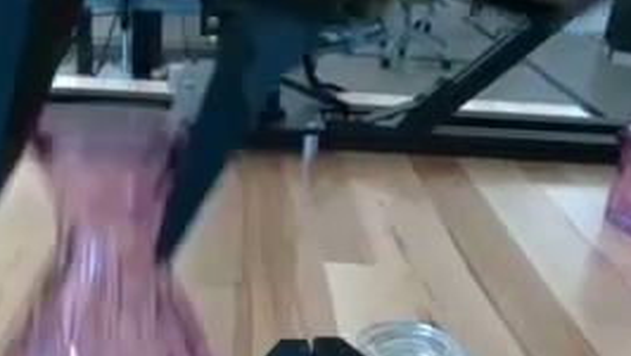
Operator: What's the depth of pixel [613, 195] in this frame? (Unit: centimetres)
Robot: 57.1 centimetres
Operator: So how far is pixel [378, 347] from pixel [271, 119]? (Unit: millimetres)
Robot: 425 millimetres
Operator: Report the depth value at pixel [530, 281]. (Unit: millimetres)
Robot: 470 millimetres
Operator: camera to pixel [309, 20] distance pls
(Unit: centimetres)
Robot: 15.1 centimetres
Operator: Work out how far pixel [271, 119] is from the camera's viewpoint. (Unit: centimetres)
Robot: 65.4 centimetres
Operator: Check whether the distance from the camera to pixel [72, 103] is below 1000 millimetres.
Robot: yes
